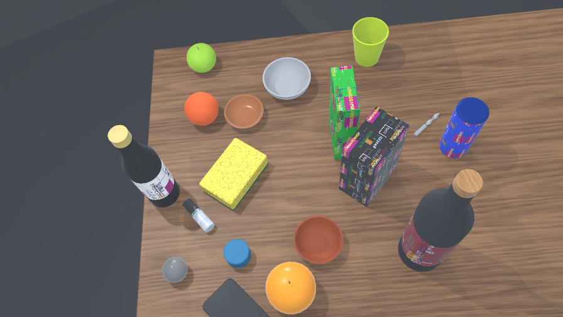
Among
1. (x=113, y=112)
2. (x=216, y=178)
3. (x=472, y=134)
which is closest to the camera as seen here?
(x=472, y=134)

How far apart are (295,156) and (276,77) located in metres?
0.187

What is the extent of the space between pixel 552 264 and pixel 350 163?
38.5 cm

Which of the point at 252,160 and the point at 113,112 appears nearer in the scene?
the point at 252,160

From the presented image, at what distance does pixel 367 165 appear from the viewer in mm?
720

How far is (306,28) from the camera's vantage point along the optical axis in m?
2.092

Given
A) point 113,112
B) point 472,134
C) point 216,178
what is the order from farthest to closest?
1. point 113,112
2. point 216,178
3. point 472,134

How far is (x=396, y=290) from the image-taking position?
791 millimetres

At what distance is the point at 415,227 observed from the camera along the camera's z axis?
67.6 centimetres

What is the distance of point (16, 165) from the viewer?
189.3cm

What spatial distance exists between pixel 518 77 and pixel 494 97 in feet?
0.237

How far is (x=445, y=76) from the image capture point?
97.0cm

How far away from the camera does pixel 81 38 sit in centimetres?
216.4

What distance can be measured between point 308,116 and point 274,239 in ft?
0.861

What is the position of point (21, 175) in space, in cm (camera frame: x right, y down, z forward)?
(-103.0, 6.8, 187.0)

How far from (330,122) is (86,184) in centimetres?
127.4

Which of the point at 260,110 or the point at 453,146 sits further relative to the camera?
the point at 260,110

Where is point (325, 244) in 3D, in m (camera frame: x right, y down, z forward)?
(0.077, 0.152, 0.829)

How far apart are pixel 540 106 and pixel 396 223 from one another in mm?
380

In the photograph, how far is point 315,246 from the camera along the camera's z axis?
0.830 metres

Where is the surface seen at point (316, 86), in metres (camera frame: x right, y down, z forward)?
(0.073, -0.150, 0.982)

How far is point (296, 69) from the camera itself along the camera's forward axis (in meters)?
0.987

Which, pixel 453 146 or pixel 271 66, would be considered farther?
pixel 271 66
